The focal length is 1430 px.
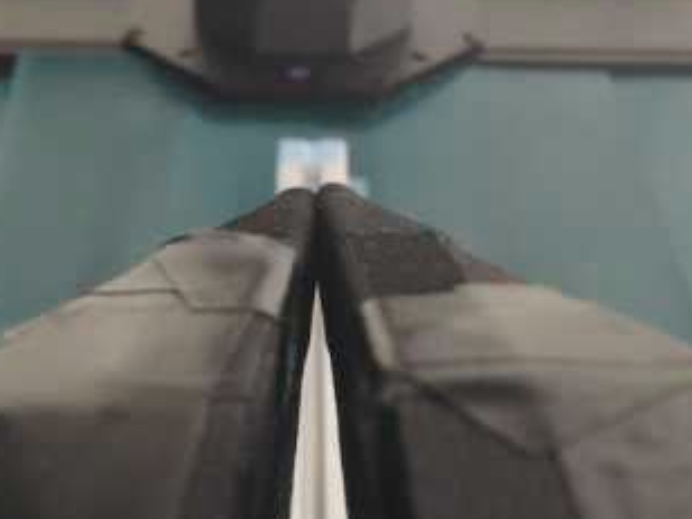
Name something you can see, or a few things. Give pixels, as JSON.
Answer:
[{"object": "rail", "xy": [313, 162]}]

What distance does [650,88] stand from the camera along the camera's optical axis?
765mm

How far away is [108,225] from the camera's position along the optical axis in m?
0.626

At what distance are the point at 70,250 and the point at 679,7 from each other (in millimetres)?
438

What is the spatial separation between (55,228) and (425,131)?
19.4 centimetres

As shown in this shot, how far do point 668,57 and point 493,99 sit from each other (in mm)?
111

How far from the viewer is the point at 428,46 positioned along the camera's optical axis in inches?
29.96

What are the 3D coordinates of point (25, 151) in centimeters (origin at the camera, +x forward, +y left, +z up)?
(67.7, 15.3, 5.1)

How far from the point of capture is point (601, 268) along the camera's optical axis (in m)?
0.617

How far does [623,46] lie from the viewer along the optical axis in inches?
32.03

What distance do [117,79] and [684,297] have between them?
0.314 metres

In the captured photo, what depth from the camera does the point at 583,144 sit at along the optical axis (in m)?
0.705

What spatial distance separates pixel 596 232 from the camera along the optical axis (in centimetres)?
63.9

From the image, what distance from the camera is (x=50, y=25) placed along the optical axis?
815 mm

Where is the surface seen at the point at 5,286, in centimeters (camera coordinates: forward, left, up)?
(58.7, 14.0, -1.1)
